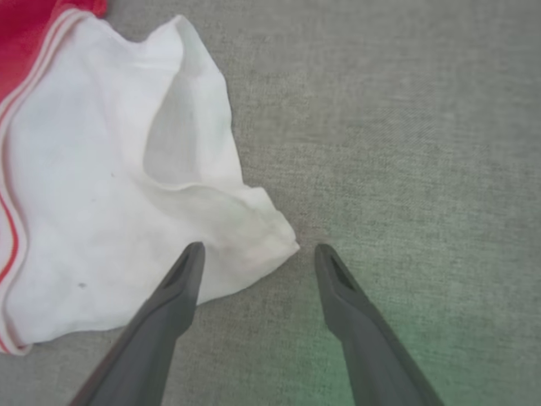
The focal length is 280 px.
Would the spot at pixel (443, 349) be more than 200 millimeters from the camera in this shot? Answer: No.
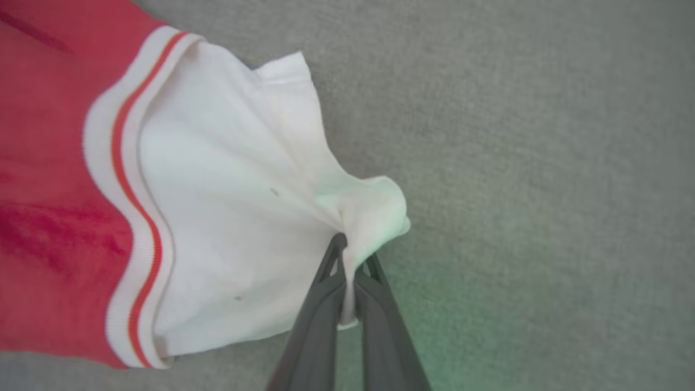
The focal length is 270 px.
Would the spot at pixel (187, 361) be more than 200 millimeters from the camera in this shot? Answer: No.
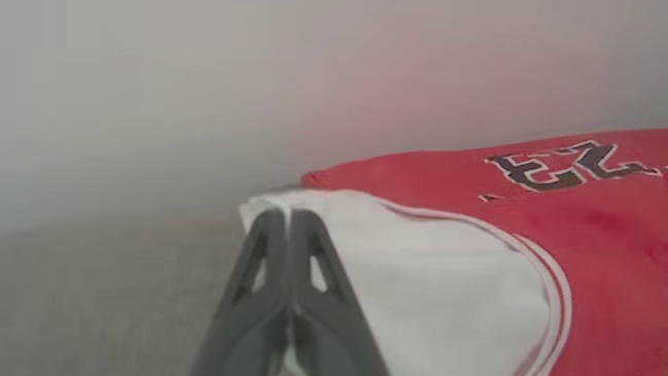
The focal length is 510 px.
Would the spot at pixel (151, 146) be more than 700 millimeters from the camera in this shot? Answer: No.
